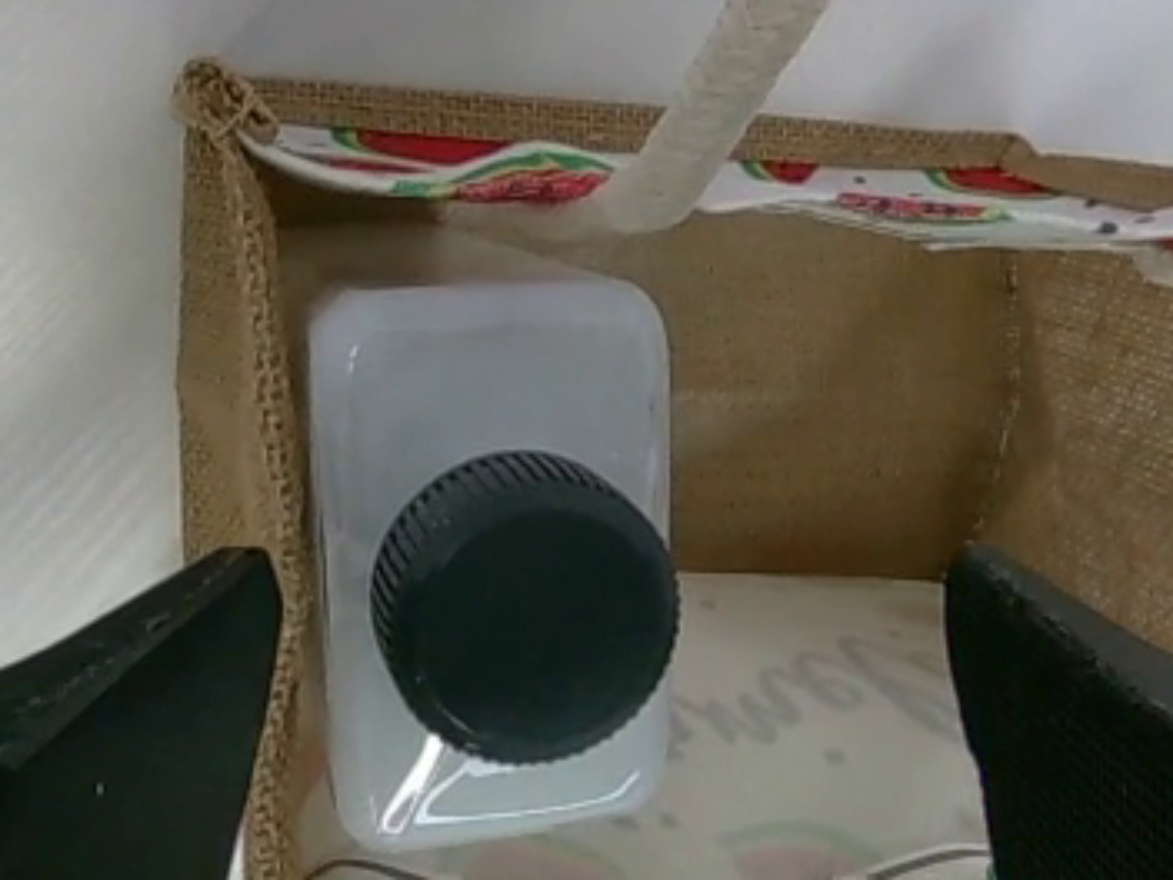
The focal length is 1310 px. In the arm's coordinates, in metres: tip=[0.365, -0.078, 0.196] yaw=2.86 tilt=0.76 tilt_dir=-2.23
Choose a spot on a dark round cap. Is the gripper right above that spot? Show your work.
Dark round cap: at (524, 578)
Going straight down, the gripper lands at: (595, 577)
Gap right in the picture ~ -0.009 m
Gap up in the picture ~ 0.001 m
Picture right, in the arm's axes = (cos(yaw), sin(yaw)) = (cos(2.86), sin(2.86)) = (-0.961, 0.278)
Picture up, in the arm's axes = (-sin(yaw), cos(yaw)) = (-0.278, -0.961)
Move = gap right * picture right + gap up * picture up = -0.009 * (-0.961, 0.278) + 0.001 * (-0.278, -0.961) = (0.008, -0.003) m
New position = tip + move = (0.365, -0.078) + (0.008, -0.003) = (0.373, -0.081) m
Distance to move = sqrt(0.008**2 + (-0.003)**2) = 0.009 m
Lined up (within 0.02 m)? 0.009 < 0.02, so yes
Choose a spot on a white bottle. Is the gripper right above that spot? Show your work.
White bottle: at (488, 385)
Going straight down, the gripper lands at: (595, 577)
Gap right in the picture ~ -0.008 m
Gap up in the picture ~ 0.021 m
Picture right, in the arm's axes = (cos(yaw), sin(yaw)) = (cos(2.86), sin(2.86)) = (-0.961, 0.278)
Picture up, in the arm's axes = (-sin(yaw), cos(yaw)) = (-0.278, -0.961)
Move = gap right * picture right + gap up * picture up = -0.008 * (-0.961, 0.278) + 0.021 * (-0.278, -0.961) = (0.002, -0.022) m
New position = tip + move = (0.365, -0.078) + (0.002, -0.022) = (0.367, -0.100) m
Distance to move = sqrt(0.002**2 + (-0.022)**2) = 0.022 m
Lined up (within 0.02 m)? 0.022 >= 0.02, so no
